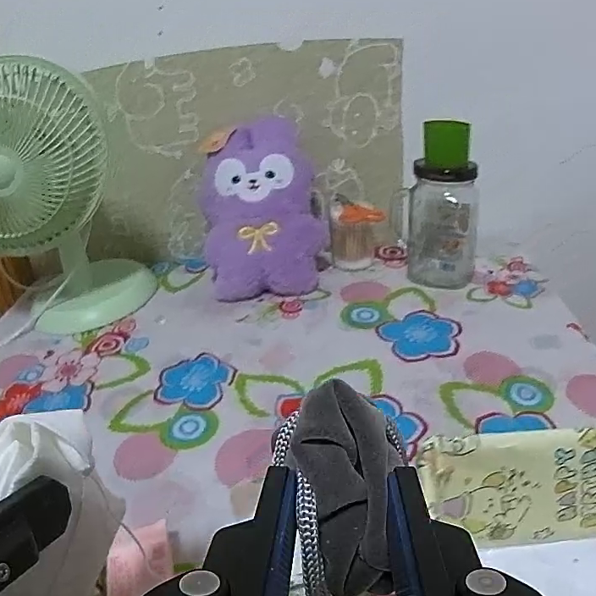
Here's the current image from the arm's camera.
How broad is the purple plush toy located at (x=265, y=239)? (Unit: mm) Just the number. 124
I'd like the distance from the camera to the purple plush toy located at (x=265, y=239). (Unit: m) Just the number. 0.560
